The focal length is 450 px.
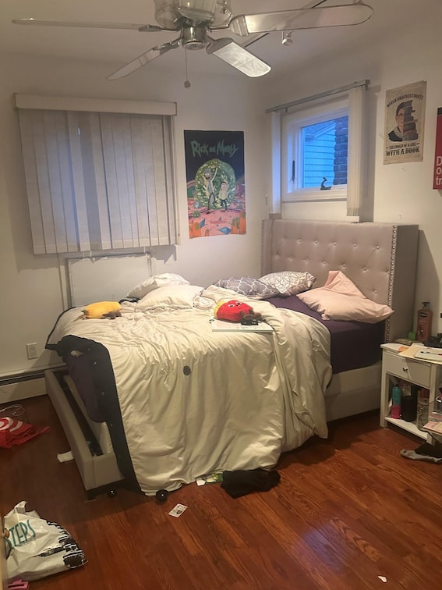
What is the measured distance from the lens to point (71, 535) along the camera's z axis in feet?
6.81

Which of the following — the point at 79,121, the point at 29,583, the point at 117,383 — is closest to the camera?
the point at 29,583

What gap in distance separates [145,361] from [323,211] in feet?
7.28

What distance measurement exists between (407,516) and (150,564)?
1.21 metres

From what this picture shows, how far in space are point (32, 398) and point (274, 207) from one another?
8.93 feet

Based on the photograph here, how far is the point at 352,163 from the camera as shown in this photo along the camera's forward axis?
3.42m

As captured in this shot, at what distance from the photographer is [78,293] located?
12.2ft

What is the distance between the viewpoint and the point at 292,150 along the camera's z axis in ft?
13.8

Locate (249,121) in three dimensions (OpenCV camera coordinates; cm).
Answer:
(27, -164, 428)

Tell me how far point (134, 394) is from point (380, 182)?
2312mm

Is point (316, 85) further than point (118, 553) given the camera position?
Yes

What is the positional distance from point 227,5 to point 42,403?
119 inches

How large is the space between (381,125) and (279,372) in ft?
6.38

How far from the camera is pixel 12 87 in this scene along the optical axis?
3301mm

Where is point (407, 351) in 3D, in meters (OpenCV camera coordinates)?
(1.13, 0.34, 2.78)

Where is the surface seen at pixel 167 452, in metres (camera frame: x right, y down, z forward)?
(-0.28, 0.83, 2.39)

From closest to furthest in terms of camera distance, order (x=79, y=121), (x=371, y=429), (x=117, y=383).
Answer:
(x=117, y=383), (x=371, y=429), (x=79, y=121)

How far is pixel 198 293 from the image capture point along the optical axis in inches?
136

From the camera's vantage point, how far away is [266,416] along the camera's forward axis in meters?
2.62

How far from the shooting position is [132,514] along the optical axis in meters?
2.23

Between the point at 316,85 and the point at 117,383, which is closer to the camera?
the point at 117,383

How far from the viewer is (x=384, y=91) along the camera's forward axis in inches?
126

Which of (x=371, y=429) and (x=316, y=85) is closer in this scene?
(x=371, y=429)
